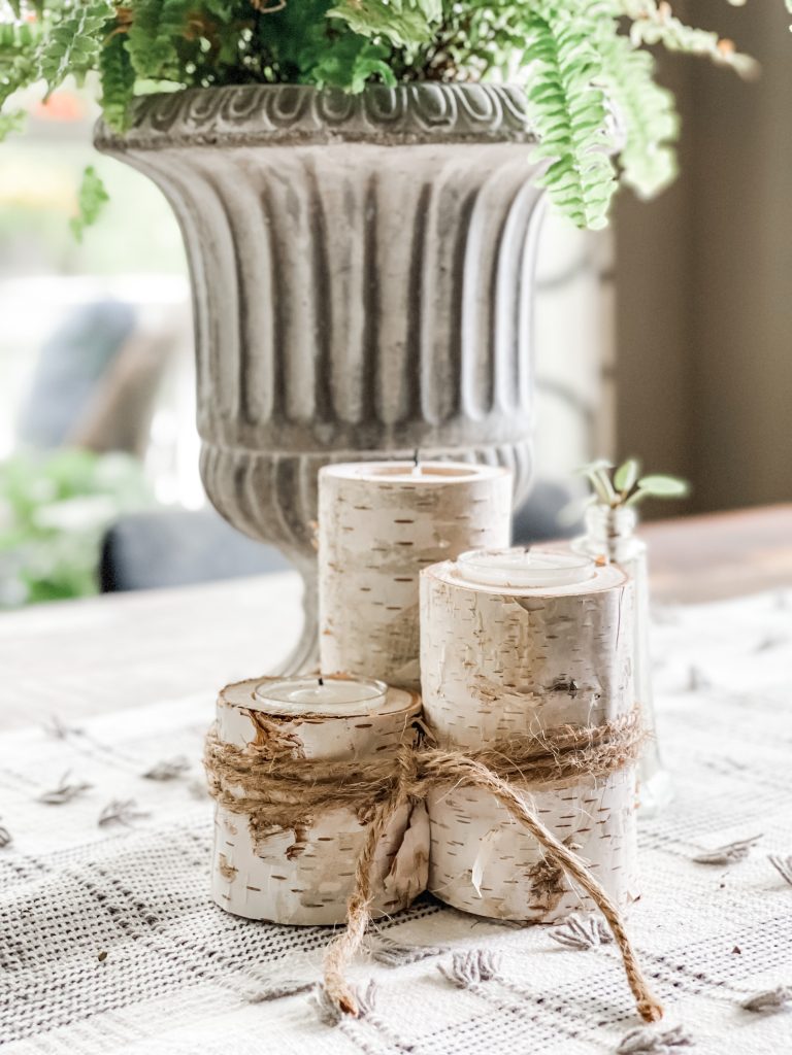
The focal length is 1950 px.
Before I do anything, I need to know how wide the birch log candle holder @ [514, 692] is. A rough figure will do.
I'd put it at 6 centimetres.
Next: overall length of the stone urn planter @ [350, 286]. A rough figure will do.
Looks like 22 centimetres.
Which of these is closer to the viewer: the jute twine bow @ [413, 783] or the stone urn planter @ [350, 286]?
The jute twine bow is nearer.
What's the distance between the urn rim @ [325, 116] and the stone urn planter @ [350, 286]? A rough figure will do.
roughly 8 centimetres
